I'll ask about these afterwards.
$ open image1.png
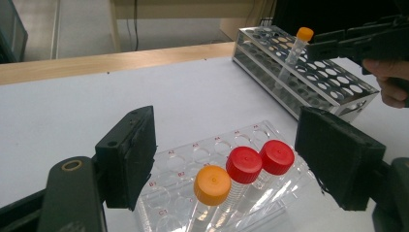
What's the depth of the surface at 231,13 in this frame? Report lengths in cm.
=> Around 163.9 cm.
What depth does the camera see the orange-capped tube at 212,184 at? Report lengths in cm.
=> About 11.7 cm.
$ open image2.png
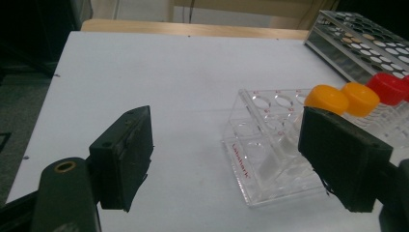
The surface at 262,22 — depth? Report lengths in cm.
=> Approximately 234.3 cm.
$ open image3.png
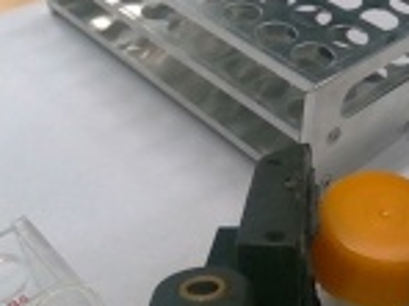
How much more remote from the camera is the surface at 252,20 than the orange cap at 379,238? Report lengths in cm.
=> by 19.9 cm
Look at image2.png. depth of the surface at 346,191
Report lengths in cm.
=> Somewhere near 7.3 cm.
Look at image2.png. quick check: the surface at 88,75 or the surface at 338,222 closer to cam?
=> the surface at 338,222
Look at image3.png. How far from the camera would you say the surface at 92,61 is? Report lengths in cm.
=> Looks like 38.9 cm.
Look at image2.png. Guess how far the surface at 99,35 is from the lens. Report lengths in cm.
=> 34.8 cm, roughly.
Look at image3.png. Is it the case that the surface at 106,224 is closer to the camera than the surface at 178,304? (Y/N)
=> N.
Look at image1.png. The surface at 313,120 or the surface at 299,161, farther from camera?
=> The surface at 299,161 lies farther out.
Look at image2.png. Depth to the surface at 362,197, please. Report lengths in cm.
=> That's 7.0 cm.
